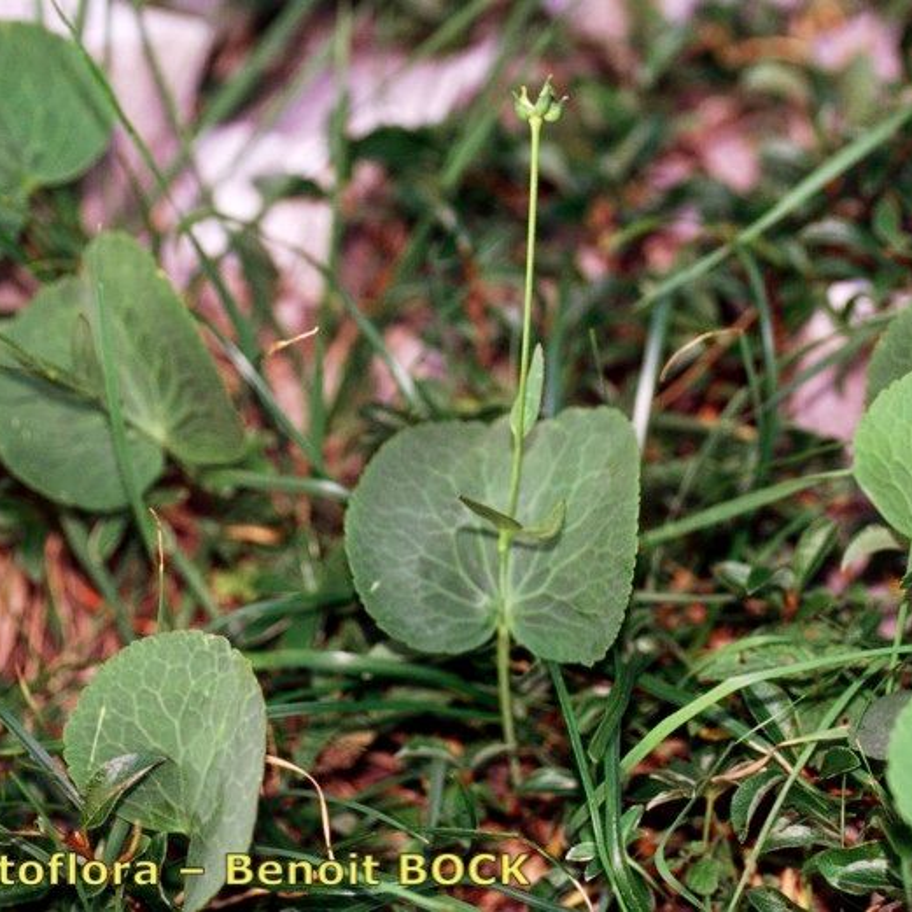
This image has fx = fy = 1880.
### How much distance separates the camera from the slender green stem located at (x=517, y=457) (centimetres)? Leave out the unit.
35.7

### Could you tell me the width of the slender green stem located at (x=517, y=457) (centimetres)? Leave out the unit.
0.2

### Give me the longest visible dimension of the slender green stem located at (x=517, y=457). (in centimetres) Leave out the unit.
13.5

